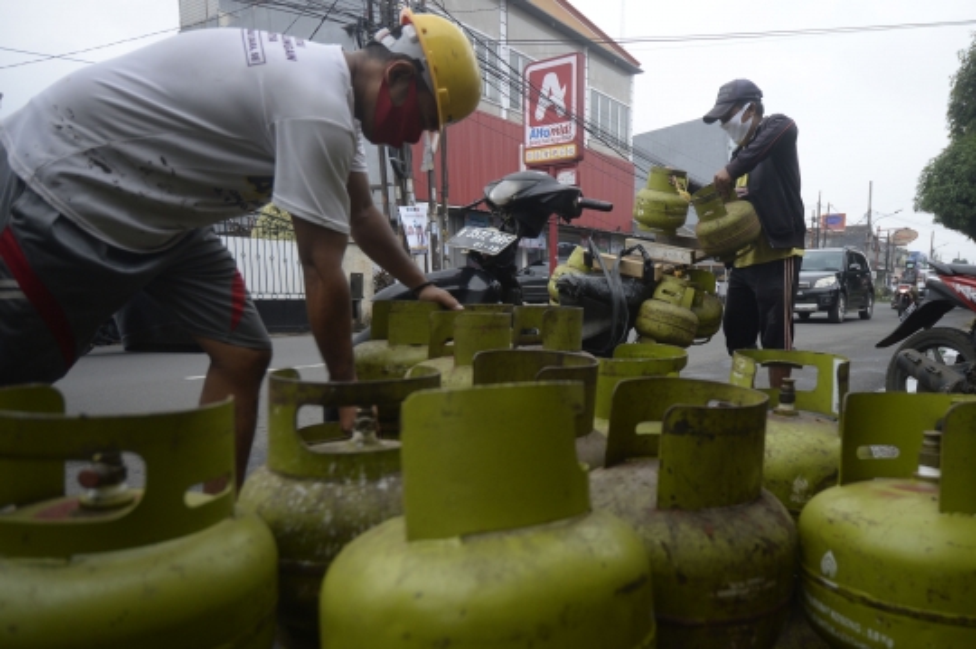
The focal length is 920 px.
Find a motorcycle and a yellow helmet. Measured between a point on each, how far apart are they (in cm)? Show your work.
Motorcycle: pixel (501, 248), depth: about 310.8 cm
Yellow helmet: pixel (440, 62), depth: about 201.7 cm
Gap in the image plane: about 35.2 cm
Depth gap = 310.8 - 201.7 = 109.1 cm
Straight-line distance = sqrt(gap in the image plane^2 + depth gap^2) = sqrt(35.2^2 + 109.1^2) = 114.6 cm
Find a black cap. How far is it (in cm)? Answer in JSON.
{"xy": [732, 98], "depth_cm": 325.8}
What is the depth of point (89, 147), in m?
1.89
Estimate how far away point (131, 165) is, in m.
1.91
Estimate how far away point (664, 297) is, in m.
3.36
